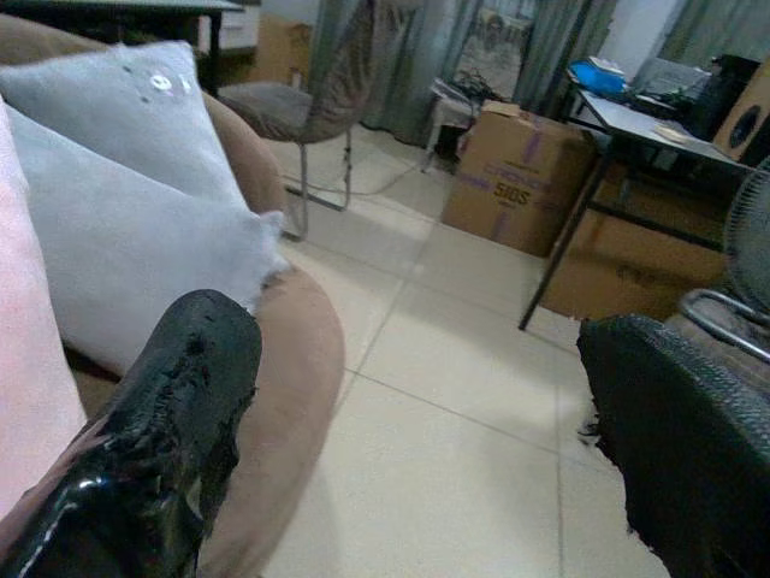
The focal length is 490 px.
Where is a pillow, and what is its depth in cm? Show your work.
Position in the image: (129, 243)
Endpoints: (80, 351), (147, 177)
Apparent size = sqrt((147 - 80)^2 + (351 - 177)^2) = 186 px
Physical size ≈ 21.9 cm
Depth = focal length * physical size / apparent size = 490 * 21.9 / 186 = 57.7 cm
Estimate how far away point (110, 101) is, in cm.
69.3
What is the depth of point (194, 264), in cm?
55.9
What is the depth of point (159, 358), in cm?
7.1
